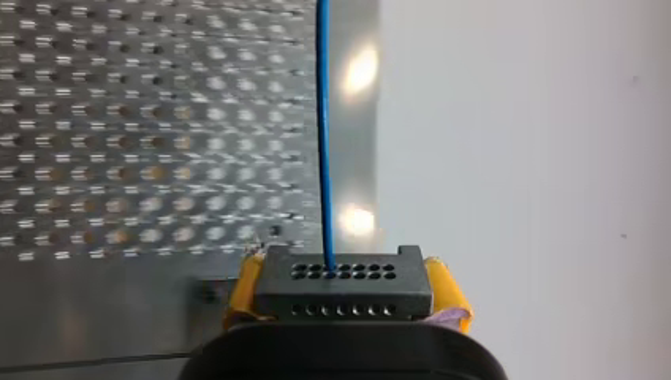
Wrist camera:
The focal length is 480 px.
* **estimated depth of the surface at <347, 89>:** 33.8 centimetres.
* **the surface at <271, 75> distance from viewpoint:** 32.5 centimetres.
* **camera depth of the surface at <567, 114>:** 38.4 centimetres.
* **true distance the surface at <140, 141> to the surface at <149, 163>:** 1.5 centimetres.
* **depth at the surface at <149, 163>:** 30.8 centimetres.
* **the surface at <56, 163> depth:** 29.5 centimetres.
